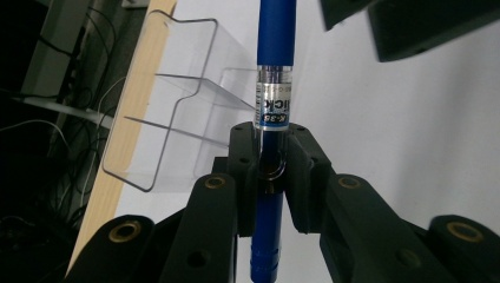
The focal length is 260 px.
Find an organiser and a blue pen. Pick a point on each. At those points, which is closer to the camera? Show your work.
Organiser: pixel (201, 103), depth ≈ 18.3 cm
Blue pen: pixel (276, 19), depth ≈ 8.2 cm
Comparison: 8.2 < 18.3
Closer: blue pen
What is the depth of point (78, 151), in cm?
160.9
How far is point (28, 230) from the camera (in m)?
1.430
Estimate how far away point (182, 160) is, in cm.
18.0
